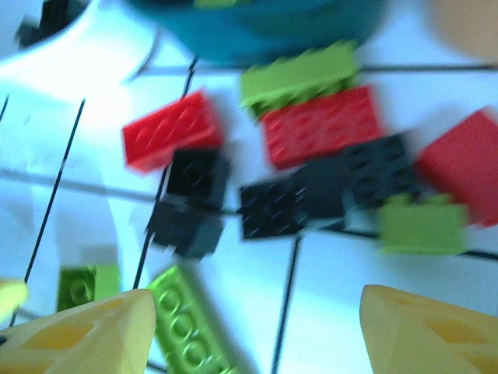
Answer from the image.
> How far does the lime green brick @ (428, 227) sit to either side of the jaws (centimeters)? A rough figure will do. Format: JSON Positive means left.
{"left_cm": -7}
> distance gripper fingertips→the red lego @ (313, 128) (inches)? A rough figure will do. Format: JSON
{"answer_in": 4}
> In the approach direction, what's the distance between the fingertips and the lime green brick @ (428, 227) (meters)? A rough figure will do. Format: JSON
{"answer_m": 0.04}
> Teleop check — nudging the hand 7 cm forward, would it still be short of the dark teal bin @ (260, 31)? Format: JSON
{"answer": true}
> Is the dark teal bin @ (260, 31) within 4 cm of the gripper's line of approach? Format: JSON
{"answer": false}
